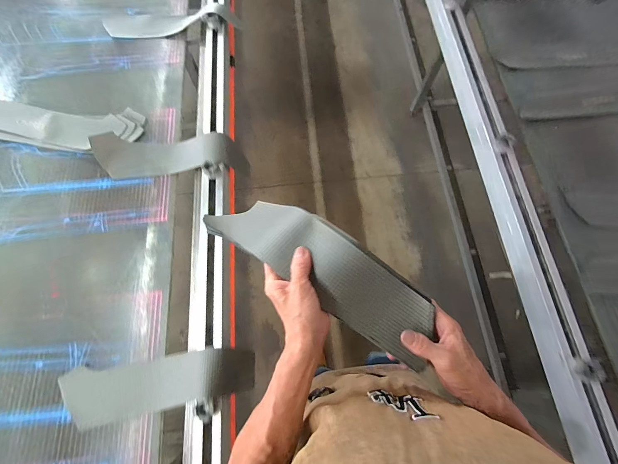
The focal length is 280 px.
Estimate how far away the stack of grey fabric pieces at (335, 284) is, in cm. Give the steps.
Edges: (205, 215), (427, 367)
Physical size: about 39.3 cm
Size in the image = sqrt((427 - 205)^2 + (367 - 215)^2) = 269 px
Distance = focal length * physical size / size in the image = 280 * 39.3 / 269 = 40.9 cm
